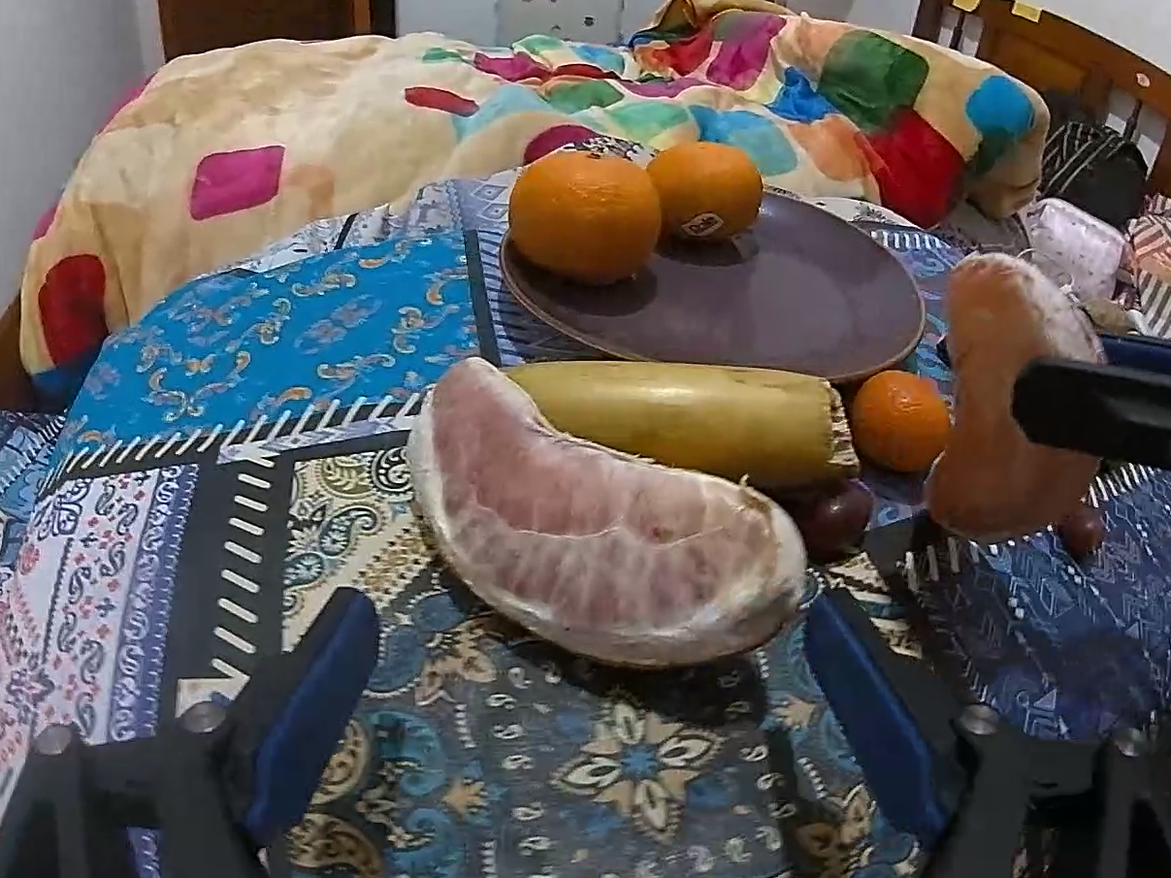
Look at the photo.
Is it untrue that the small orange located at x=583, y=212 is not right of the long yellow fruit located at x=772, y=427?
no

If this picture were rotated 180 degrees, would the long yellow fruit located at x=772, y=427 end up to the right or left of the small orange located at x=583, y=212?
left

